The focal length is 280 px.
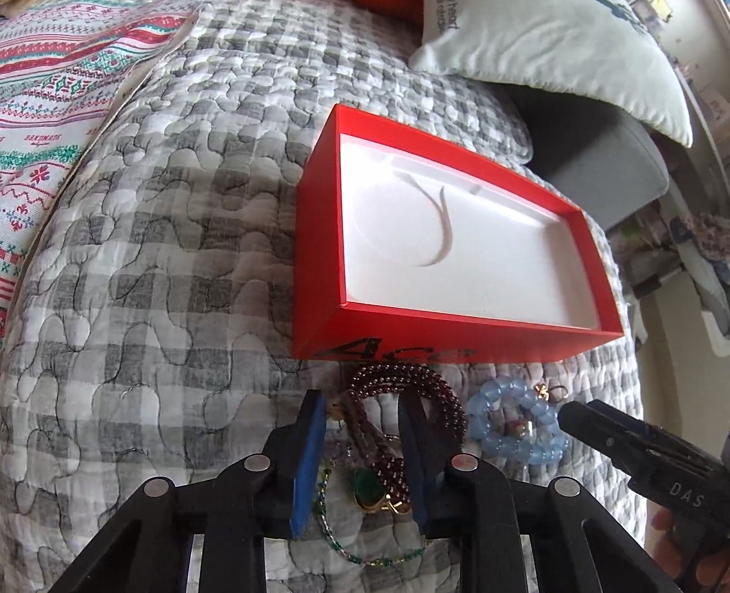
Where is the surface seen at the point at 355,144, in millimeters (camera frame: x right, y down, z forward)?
(-5, -72, 136)

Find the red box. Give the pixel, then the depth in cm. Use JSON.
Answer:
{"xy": [315, 256], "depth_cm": 11.6}

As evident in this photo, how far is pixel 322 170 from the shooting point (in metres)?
0.123

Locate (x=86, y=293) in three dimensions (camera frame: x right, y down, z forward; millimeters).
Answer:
(-117, -6, 104)

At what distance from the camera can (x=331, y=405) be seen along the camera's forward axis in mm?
134

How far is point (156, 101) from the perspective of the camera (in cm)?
15.4

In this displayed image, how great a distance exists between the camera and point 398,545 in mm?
118

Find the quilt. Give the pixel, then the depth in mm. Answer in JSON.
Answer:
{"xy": [160, 274], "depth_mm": 121}

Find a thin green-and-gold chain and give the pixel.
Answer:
(355,559)

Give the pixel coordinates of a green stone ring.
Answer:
(370, 493)

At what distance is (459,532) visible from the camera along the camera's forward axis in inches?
2.53

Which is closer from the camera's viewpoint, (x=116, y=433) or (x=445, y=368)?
(x=116, y=433)

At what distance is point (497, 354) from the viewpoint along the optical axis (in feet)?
0.517

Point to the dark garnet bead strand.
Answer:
(453, 414)

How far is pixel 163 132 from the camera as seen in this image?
0.479 feet

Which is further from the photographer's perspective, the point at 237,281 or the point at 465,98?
the point at 465,98

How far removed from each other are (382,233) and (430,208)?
0.034m

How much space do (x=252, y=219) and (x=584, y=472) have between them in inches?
10.54

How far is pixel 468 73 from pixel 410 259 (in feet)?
1.085

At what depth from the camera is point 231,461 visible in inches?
4.20

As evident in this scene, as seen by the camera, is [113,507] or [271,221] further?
[271,221]

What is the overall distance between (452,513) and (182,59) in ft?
1.019
